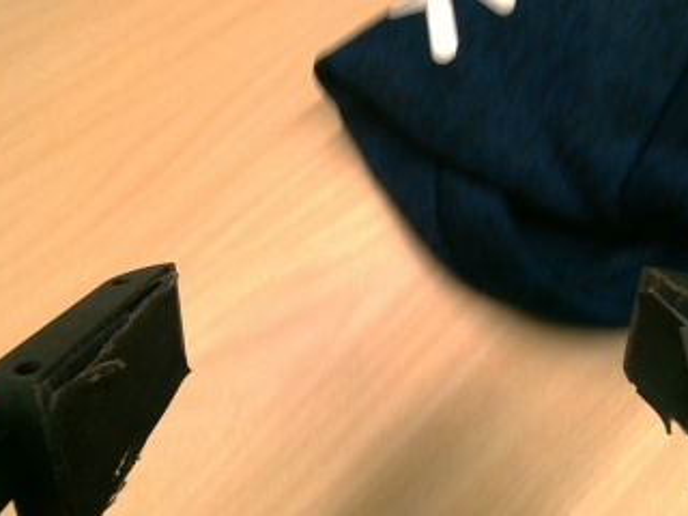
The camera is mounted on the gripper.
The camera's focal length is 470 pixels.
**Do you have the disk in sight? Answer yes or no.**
no

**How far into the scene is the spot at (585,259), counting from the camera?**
It's about 0.165 m away.

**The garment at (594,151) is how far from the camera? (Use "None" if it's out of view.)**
0.163 m from the camera.

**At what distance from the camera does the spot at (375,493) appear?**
0.147 m or so.

